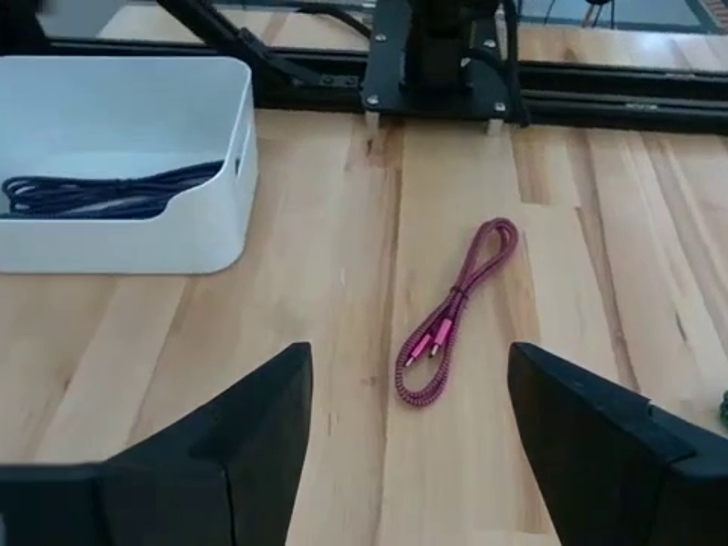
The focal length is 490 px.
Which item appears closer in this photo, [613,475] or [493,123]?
[613,475]

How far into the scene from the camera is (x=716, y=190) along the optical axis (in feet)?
1.267

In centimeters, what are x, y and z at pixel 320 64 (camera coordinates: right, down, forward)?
(-4.1, -19.9, 47.0)

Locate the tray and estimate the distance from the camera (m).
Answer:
(88, 240), 0.300 m

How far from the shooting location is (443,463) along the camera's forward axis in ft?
0.846

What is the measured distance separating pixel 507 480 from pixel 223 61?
0.326 meters

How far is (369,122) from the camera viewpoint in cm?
43.1

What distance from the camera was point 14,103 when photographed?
35.7 cm

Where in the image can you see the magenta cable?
[449,310]

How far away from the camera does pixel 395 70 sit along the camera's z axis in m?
0.442

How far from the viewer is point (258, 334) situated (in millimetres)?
306

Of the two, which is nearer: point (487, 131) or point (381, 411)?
point (381, 411)

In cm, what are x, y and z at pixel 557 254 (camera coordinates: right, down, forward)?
(13.7, -1.3, 34.6)

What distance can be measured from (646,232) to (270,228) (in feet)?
0.909

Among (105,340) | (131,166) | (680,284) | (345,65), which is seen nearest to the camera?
(105,340)

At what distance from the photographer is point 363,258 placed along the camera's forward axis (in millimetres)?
343

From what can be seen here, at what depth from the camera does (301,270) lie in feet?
1.104

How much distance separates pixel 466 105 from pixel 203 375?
299 mm

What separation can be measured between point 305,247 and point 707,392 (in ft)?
0.875
